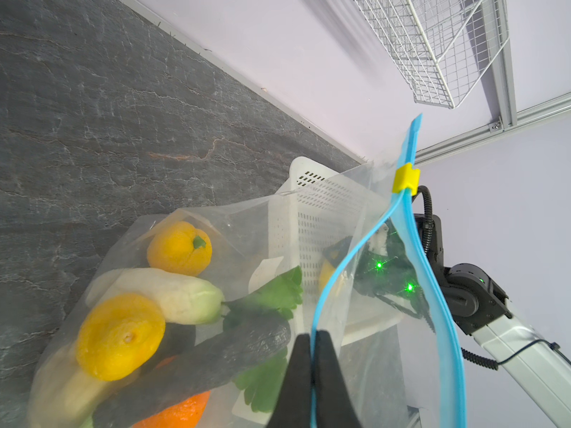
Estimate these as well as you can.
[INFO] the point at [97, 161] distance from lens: 11 inches
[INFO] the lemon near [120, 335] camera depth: 7 inches
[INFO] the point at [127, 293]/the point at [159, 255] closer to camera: The point at [127, 293]
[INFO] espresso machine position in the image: Not in view
